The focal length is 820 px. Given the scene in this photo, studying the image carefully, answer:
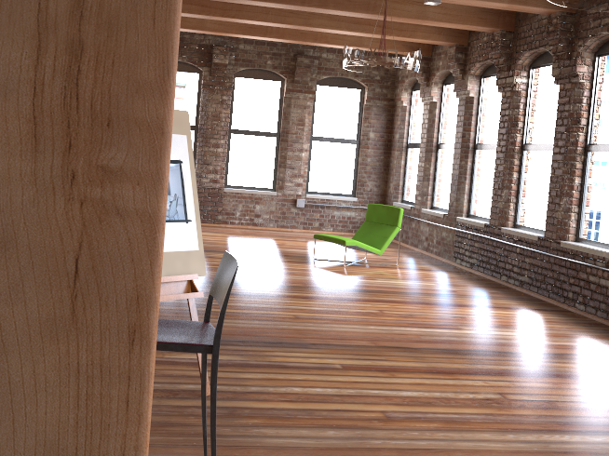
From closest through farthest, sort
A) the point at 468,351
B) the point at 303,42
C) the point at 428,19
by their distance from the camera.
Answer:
1. the point at 468,351
2. the point at 428,19
3. the point at 303,42

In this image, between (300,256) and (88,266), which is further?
(300,256)

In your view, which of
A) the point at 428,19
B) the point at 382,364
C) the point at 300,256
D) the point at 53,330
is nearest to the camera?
the point at 53,330

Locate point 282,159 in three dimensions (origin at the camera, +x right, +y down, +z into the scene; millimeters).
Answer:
(-394, -1228, 14749)

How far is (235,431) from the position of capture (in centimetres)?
404

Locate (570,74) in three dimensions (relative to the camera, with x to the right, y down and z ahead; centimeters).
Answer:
(286, -165, 889)

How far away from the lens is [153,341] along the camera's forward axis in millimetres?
899

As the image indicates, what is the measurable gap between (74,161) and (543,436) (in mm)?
3999

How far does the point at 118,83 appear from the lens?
862mm

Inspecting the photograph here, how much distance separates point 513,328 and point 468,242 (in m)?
4.05

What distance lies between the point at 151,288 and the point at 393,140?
14.2 metres

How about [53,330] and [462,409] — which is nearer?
[53,330]

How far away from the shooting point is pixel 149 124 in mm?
873

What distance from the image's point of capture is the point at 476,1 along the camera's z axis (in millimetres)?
8602

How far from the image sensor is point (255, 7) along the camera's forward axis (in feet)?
36.1

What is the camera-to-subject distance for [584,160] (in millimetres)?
8842

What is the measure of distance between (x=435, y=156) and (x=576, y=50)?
4.55 m

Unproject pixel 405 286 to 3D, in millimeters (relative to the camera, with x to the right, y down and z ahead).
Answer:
(1135, 653, 9339)

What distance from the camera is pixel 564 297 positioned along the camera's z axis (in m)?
8.79

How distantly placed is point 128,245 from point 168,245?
3.61 meters

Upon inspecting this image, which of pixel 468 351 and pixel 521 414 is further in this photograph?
pixel 468 351

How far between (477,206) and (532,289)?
7.50 ft

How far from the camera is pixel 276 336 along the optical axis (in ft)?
20.3
